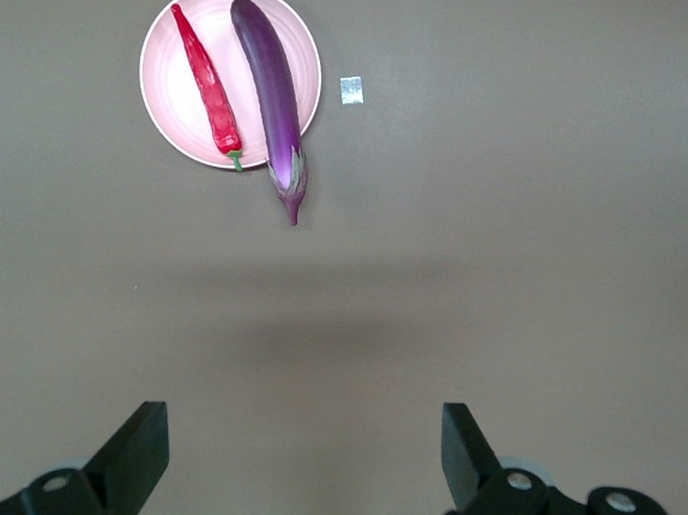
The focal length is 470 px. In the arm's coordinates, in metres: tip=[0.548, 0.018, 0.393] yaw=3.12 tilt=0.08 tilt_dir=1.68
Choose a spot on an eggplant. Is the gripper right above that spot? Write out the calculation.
Eggplant: pixel (261, 43)
Going straight down, the gripper lands at: (323, 232)
Gap right in the image ≈ -0.056 m
Gap up in the image ≈ 0.204 m
Image right, in the arm's axes = (cos(yaw), sin(yaw)) = (cos(3.12), sin(3.12)) = (-1.000, 0.022)
Image up, in the arm's axes = (-sin(yaw), cos(yaw)) = (-0.022, -1.000)
Move = gap right × image right + gap up × image up = -0.056 × (-1.000, 0.022) + 0.204 × (-0.022, -1.000) = (0.052, -0.205) m
New position = tip + move = (0.548, 0.018) + (0.052, -0.205) = (0.600, -0.187) m
Distance to move = √(0.052² + (-0.205)²) = 0.211 m
Lined up (within 0.02 m)? 0.211 ≥ 0.02, so no
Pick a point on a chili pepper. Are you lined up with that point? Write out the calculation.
Chili pepper: pixel (227, 139)
Going straight down, the gripper lands at: (323, 232)
Gap right in the image ≈ -0.102 m
Gap up in the image ≈ 0.111 m
Image right, in the arm's axes = (cos(yaw), sin(yaw)) = (cos(3.12), sin(3.12)) = (-1.000, 0.022)
Image up, in the arm's axes = (-sin(yaw), cos(yaw)) = (-0.022, -1.000)
Move = gap right × image right + gap up × image up = -0.102 × (-1.000, 0.022) + 0.111 × (-0.022, -1.000) = (0.100, -0.113) m
New position = tip + move = (0.548, 0.018) + (0.100, -0.113) = (0.648, -0.095) m
Distance to move = √(0.100² + (-0.113)²) = 0.151 m
Lined up (within 0.02 m)? 0.151 ≥ 0.02, so no
